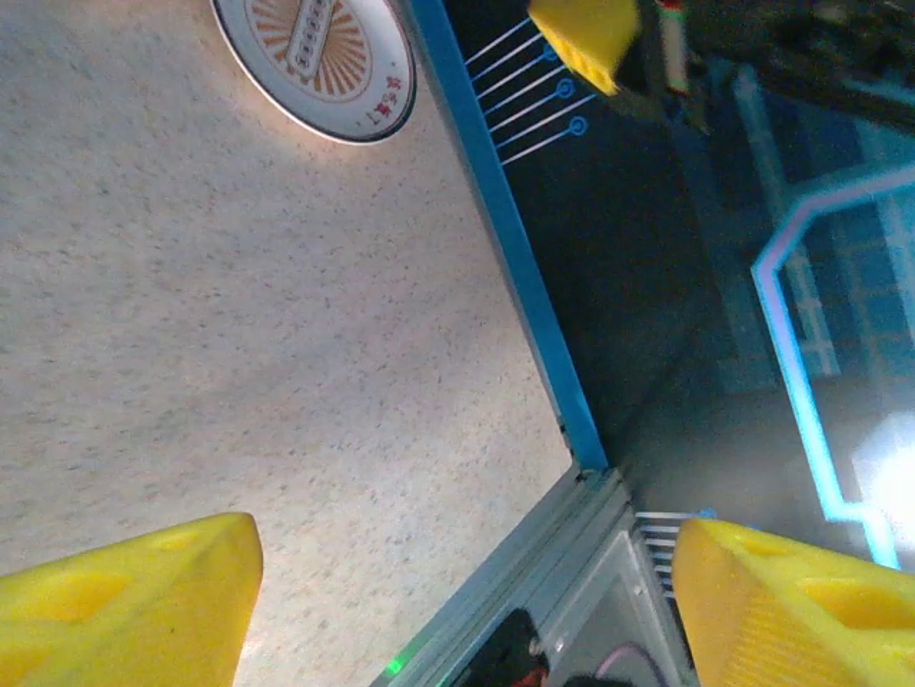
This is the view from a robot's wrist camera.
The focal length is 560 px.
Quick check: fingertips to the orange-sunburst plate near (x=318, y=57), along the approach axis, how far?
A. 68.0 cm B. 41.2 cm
B.

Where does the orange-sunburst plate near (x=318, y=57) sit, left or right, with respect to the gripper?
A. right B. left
B.

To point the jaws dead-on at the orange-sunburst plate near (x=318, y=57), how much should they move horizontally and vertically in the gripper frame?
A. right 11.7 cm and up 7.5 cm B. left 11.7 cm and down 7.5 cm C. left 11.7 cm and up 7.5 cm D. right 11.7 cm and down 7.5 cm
C.

